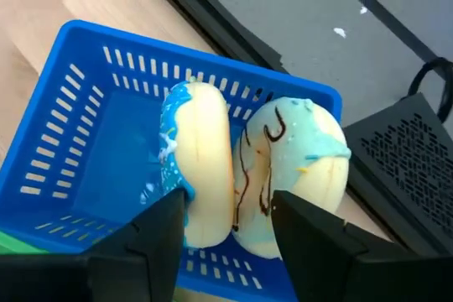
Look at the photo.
Would a straight approach by the gripper miss the donut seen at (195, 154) by more than 4.8 cm?
no
What should the robot do to move the donut seen at (195, 154) to where the blue basket seen at (79, 169) is? Give the distances along the camera's left/right, up/down and forward/back.
left: 7.6 cm, down: 1.0 cm and forward: 7.0 cm
